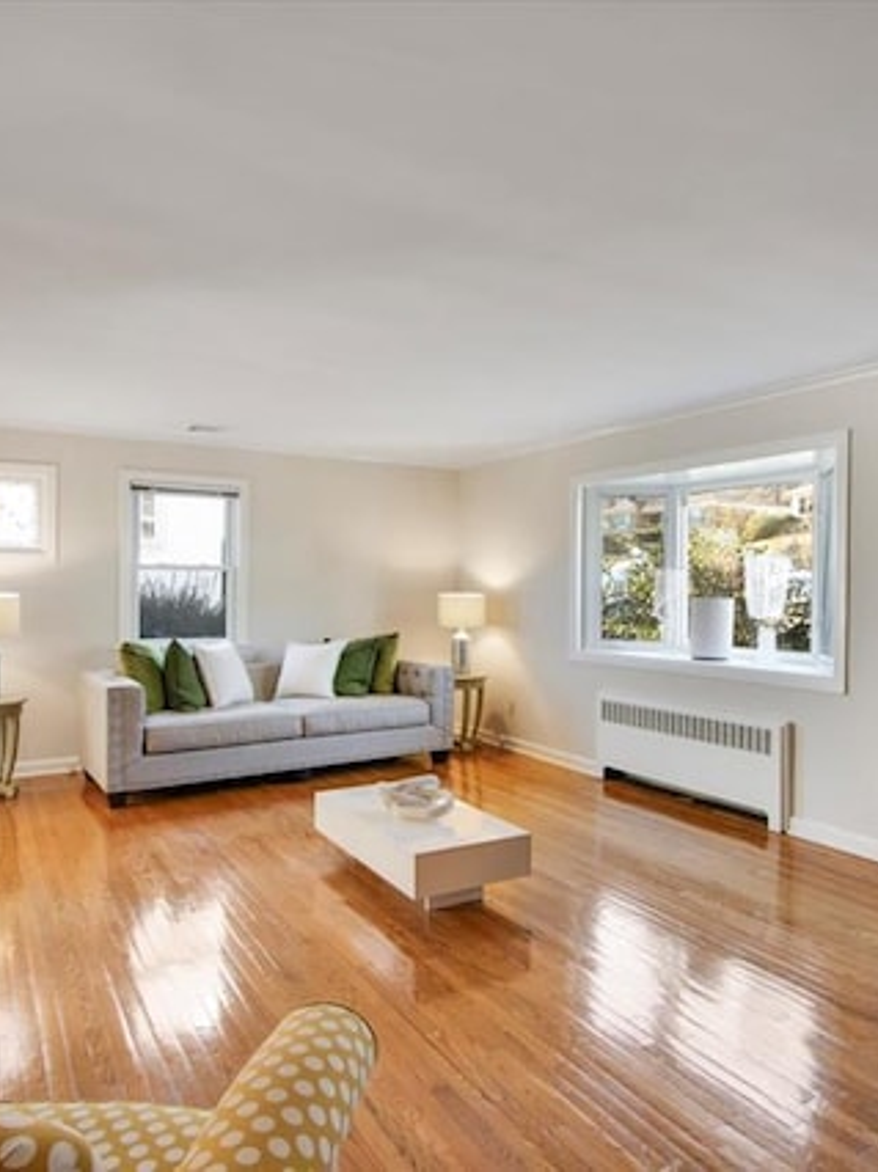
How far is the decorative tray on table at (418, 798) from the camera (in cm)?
357.0
